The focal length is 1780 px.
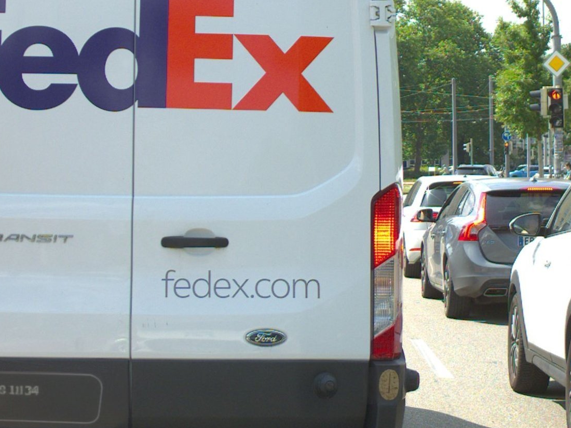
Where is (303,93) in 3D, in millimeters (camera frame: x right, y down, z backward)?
(65, -425, -6287)

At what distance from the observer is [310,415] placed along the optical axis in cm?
618

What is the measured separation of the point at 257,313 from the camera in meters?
6.23

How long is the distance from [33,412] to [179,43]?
1.40m

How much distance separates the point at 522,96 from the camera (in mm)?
44543

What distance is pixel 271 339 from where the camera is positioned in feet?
20.4

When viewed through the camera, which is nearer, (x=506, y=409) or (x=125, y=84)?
(x=125, y=84)

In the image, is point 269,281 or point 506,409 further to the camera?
point 506,409

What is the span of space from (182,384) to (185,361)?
3.1 inches

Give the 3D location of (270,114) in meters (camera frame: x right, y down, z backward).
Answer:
(-0.05, -0.35, -6.30)

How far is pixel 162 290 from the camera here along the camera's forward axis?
6.22m

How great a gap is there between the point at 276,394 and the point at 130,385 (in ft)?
1.67

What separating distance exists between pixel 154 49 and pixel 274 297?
970 millimetres

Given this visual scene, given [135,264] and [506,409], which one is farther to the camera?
[506,409]

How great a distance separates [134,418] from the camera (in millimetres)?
6174

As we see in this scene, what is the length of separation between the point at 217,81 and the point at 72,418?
4.24 feet

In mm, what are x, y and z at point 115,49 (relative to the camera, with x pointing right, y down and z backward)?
(-600, -578, -6268)

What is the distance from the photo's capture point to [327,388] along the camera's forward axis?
615 centimetres

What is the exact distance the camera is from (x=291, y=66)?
6.28 meters

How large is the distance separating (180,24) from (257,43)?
0.28 meters

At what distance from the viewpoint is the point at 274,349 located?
20.3 ft
